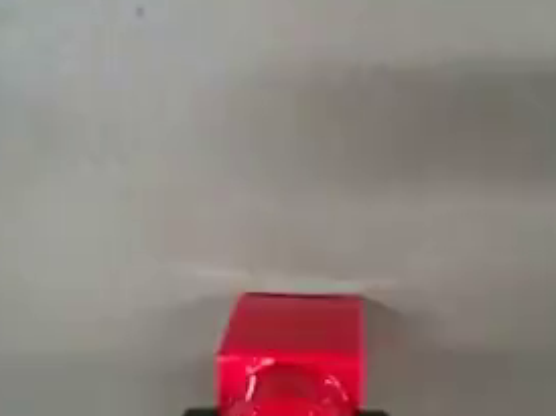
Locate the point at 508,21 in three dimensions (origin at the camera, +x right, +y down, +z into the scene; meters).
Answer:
(0.053, -0.043, 0.176)

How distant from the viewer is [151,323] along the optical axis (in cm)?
19.8

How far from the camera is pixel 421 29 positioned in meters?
0.178

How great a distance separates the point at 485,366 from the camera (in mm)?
191

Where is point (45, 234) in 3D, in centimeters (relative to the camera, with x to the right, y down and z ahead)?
(-5.6, 0.6, 19.6)

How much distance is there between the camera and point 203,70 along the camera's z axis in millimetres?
185

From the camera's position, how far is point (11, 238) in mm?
198

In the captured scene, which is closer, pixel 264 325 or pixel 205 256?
pixel 264 325

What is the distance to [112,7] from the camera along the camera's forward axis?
0.185 m

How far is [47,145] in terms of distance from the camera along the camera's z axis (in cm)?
19.2

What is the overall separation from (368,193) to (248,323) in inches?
1.66

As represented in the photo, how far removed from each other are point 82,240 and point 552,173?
0.375 ft

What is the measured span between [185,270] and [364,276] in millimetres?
43

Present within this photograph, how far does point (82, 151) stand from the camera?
0.629 ft

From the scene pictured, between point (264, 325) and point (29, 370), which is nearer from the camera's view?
point (264, 325)

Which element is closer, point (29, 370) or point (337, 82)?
point (337, 82)

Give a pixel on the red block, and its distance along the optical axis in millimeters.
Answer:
[289,345], 161 millimeters

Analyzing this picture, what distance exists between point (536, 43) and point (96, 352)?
0.427 ft
